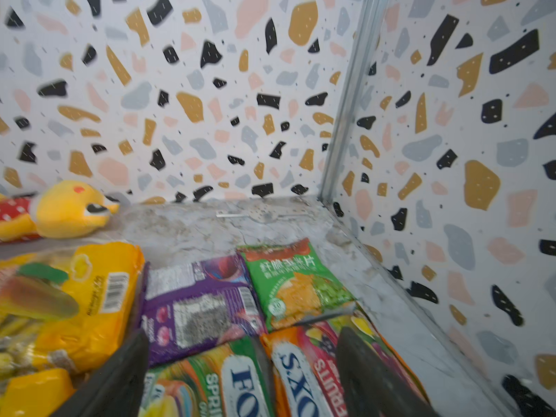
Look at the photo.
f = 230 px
How far ahead of your fingertips is the orange-yellow packet at 33,303, counting only the way the gripper faces, in centimetres?
Answer:
10.9 cm.
Should the hand be moved left or right to match up with the orange-yellow packet at 33,303?
Answer:
Left.
